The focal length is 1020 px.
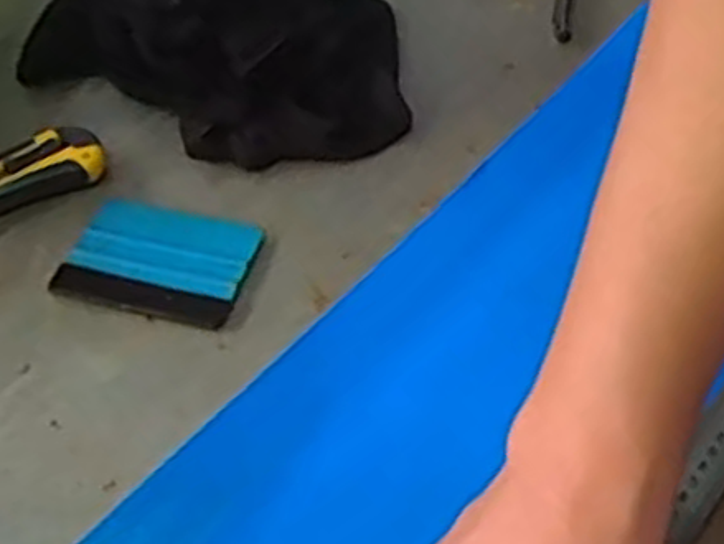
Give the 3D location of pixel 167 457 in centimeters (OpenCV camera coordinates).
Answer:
(-9.2, 8.8, 49.5)

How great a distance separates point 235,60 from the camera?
2.047ft

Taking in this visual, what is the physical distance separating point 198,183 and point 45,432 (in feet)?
0.584

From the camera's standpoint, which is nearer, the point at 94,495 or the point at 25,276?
the point at 94,495

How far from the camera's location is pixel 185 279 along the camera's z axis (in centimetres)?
55.8

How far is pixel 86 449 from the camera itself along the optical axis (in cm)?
50.1

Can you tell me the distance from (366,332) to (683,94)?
0.850 feet

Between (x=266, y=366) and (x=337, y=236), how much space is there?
0.305ft

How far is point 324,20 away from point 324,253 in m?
0.173

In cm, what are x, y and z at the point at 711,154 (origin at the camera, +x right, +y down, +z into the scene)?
(10.7, -3.6, 30.2)

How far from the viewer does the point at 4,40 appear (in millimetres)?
703

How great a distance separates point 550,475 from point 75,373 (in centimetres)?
30.2

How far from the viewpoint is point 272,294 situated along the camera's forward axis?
560 millimetres

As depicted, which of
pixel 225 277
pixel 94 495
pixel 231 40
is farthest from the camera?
pixel 231 40

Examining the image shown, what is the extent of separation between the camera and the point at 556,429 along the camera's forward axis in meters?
0.310

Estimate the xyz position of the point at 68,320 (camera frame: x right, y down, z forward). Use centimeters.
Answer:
(-15.5, 2.6, 55.6)

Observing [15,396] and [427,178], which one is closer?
[15,396]

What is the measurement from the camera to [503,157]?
61.3 centimetres

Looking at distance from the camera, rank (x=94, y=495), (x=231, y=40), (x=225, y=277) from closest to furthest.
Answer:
(x=94, y=495) → (x=225, y=277) → (x=231, y=40)

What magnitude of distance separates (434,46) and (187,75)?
0.168 meters

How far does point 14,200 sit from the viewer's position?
59.9 cm

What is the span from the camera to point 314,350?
0.525 meters
